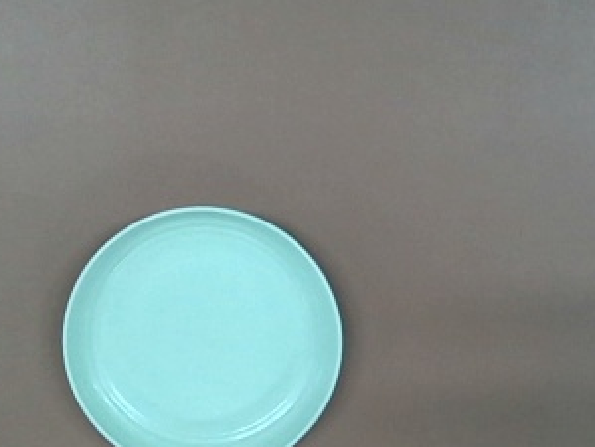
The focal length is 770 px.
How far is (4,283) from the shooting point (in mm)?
550

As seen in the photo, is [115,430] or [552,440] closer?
[115,430]

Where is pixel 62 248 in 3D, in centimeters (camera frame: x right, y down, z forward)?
(-17.1, 1.8, 54.9)

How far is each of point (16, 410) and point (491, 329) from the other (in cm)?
36.1

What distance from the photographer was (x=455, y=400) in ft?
1.887

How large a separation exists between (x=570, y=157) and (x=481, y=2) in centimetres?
12.6

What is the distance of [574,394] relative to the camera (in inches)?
22.79

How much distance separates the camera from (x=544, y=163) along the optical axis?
1.836ft

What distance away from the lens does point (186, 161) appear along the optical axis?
547 mm

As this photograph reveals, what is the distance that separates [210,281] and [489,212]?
0.207 metres

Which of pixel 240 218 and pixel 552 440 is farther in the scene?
pixel 552 440

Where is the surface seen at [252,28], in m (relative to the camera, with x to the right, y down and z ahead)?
(-0.032, -0.134, 0.540)

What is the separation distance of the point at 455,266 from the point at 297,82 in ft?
0.574

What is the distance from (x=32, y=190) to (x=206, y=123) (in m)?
0.134

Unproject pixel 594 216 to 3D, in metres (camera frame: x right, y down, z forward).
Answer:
(0.214, -0.004, 0.566)

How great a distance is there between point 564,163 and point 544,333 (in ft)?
0.411

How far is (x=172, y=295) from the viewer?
551 millimetres

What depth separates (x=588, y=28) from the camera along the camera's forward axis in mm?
551

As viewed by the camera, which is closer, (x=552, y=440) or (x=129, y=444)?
(x=129, y=444)

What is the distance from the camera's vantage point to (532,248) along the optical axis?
566 millimetres

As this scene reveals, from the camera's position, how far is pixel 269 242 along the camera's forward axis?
54.1 centimetres
